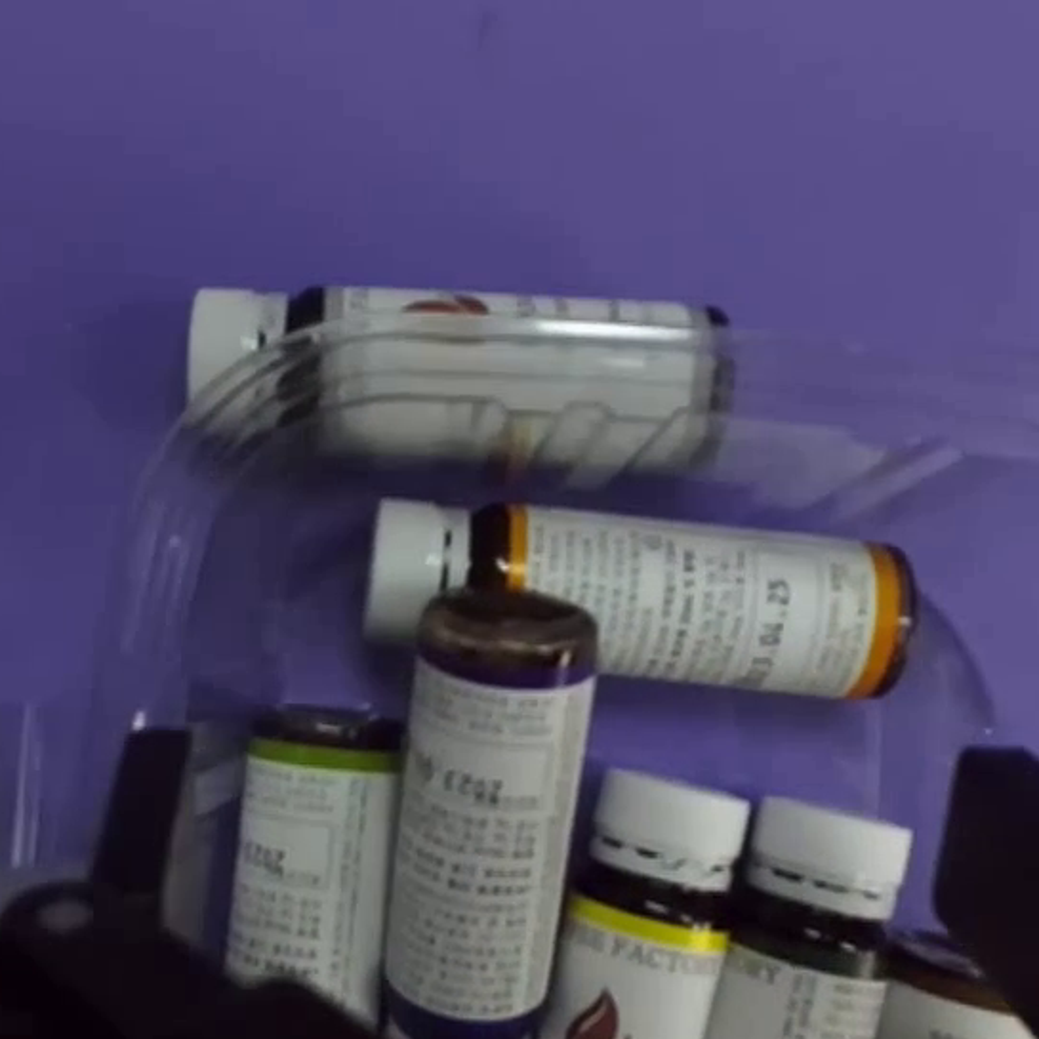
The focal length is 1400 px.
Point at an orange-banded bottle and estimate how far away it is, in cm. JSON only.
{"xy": [734, 607], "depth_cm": 19.7}
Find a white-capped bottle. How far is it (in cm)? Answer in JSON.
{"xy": [794, 1020], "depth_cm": 19.9}
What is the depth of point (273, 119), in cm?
22.0
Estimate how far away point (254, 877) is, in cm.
20.1
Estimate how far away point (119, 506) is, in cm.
22.2
